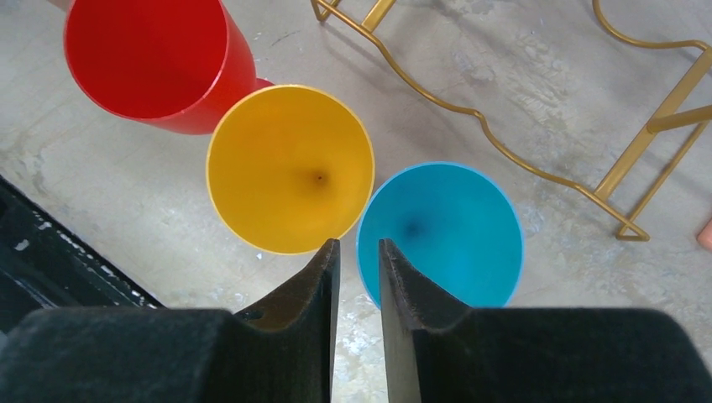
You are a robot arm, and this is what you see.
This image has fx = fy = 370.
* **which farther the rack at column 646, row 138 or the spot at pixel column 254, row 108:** The rack at column 646, row 138
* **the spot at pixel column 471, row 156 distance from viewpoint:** 34 centimetres
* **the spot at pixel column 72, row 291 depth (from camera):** 35 centimetres
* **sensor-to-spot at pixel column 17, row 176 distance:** 35 centimetres
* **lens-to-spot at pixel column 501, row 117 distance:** 33 centimetres
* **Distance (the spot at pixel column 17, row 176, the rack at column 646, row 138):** 57 centimetres
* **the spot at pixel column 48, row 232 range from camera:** 35 centimetres
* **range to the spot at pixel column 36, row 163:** 35 centimetres
